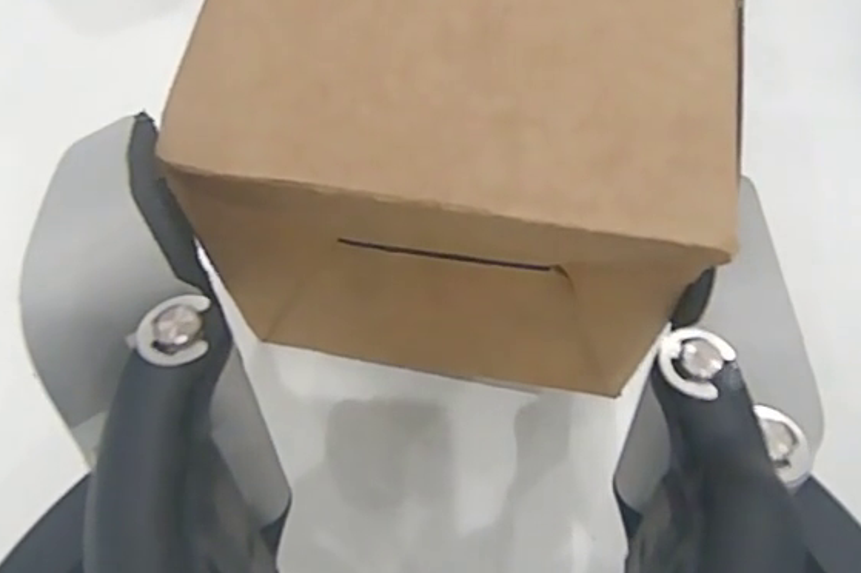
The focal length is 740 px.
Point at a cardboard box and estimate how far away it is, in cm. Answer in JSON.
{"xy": [448, 293], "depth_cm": 12.4}
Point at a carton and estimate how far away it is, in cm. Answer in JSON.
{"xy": [461, 16], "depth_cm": 11.3}
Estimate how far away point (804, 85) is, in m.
0.237
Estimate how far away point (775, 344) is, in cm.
9.5
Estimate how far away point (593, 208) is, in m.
0.100
